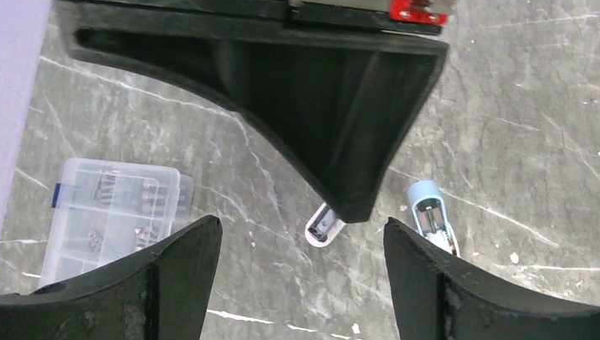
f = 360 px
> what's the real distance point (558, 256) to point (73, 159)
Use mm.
approximately 459 millimeters
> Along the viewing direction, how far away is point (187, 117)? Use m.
approximately 0.401 meters
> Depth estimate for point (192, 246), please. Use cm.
approximately 11.6 centimeters
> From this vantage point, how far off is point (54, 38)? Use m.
approximately 0.491 meters
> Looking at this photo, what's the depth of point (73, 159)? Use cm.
approximately 38.5 centimeters
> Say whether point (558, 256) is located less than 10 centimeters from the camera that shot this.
nope
